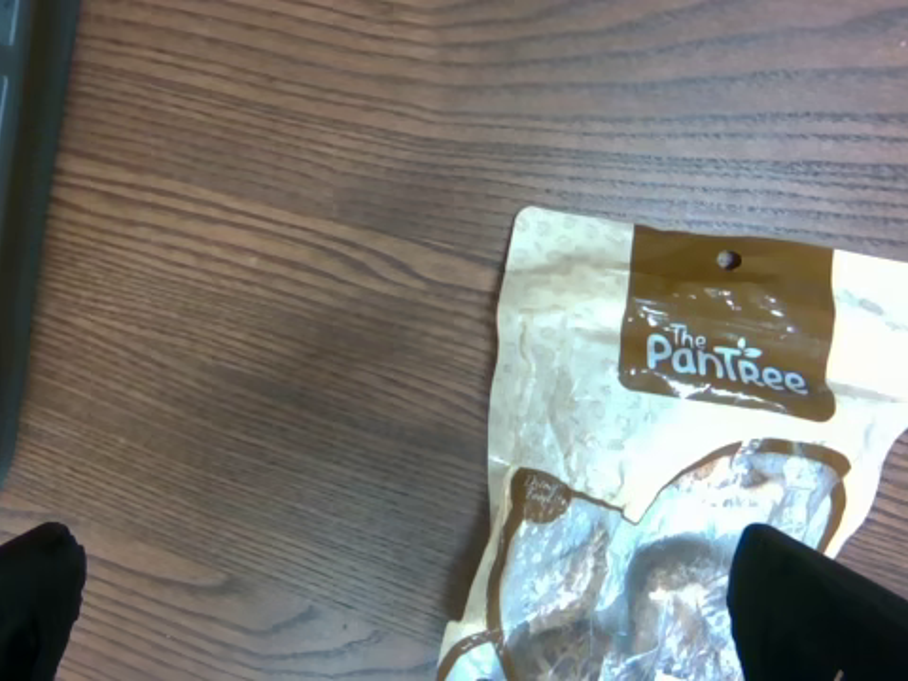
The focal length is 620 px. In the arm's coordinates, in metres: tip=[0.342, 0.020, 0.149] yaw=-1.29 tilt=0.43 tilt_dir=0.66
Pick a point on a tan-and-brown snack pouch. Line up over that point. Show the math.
Tan-and-brown snack pouch: at (723, 369)
Going straight down, the gripper lands at: (458, 404)
Offset right in the picture ≈ 0.092 m
Offset up in the picture ≈ 0.019 m
Picture right, in the arm's axes = (cos(yaw), sin(yaw)) = (cos(-1.29), sin(-1.29)) = (0.277, -0.961)
Picture up, in the arm's axes = (-sin(yaw), cos(yaw)) = (0.961, 0.277)
Move = offset right × picture right + offset up × picture up = 0.092 × (0.277, -0.961) + 0.019 × (0.961, 0.277) = (0.044, -0.083) m
New position = tip + move = (0.342, 0.020) + (0.044, -0.083) = (0.386, -0.063) m
Distance to move = √(0.044² + (-0.083)²) = 0.094 m
Lined up before the move (within 0.02 m)? 0.094 ≥ 0.02, so no
